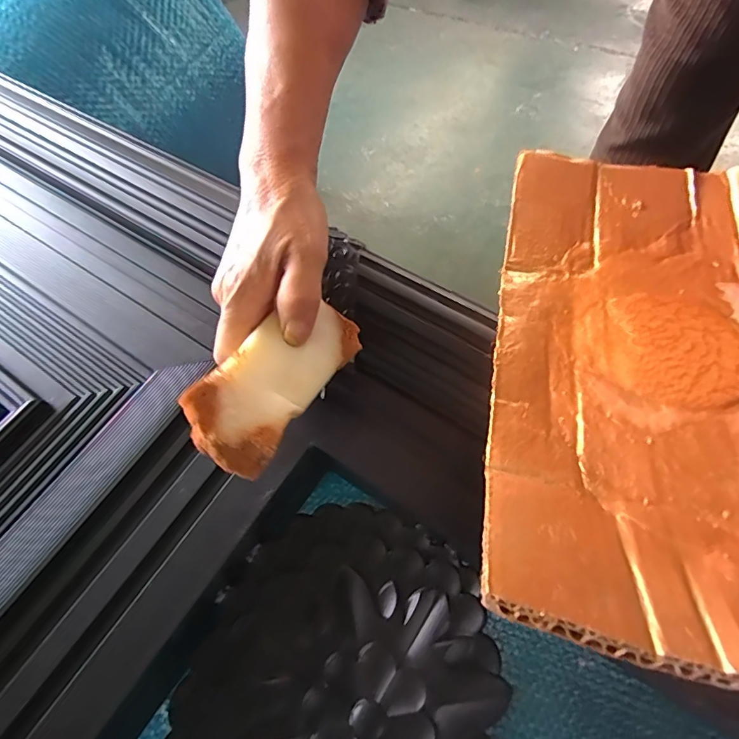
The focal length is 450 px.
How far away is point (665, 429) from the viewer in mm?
121

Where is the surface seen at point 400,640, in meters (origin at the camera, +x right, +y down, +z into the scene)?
(0.018, 0.159, 0.266)

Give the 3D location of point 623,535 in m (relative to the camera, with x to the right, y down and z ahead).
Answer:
(0.058, 0.038, 0.103)

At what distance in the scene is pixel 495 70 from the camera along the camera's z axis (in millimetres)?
1320

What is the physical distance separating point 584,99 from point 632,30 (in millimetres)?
345

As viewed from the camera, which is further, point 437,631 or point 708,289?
point 437,631

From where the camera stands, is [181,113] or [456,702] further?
[181,113]

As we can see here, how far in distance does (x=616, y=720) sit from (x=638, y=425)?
0.573 meters

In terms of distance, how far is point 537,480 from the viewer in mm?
113

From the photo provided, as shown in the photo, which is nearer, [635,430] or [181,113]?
[635,430]

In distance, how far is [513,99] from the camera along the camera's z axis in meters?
1.200

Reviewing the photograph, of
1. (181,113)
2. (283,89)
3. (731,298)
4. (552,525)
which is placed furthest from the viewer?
(181,113)

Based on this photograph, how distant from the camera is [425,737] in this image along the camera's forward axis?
245 mm

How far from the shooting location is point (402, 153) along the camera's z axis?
1117 mm

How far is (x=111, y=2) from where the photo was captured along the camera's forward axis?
70.4 centimetres

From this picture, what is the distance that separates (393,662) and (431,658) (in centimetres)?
2.2

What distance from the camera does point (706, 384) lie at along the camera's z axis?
12.7 cm

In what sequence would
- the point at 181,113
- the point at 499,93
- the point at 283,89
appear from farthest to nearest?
1. the point at 499,93
2. the point at 181,113
3. the point at 283,89

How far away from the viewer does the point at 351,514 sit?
11.85 inches

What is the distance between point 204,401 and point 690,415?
18.1cm

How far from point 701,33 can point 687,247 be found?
0.369 meters

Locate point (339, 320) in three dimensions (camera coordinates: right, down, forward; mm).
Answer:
(-17, -28, 259)

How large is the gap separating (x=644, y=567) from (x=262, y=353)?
0.608 ft
